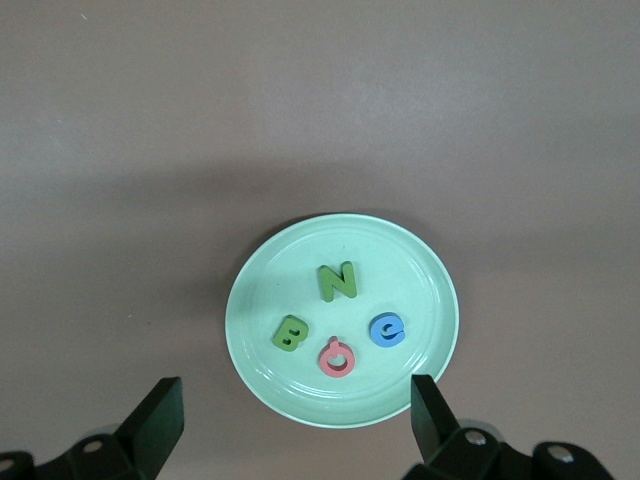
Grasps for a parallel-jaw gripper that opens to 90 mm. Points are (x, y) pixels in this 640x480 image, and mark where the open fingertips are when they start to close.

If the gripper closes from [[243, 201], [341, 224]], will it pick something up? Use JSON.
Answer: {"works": false, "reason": "finger_hits_object"}

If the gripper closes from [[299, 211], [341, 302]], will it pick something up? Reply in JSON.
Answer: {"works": true}

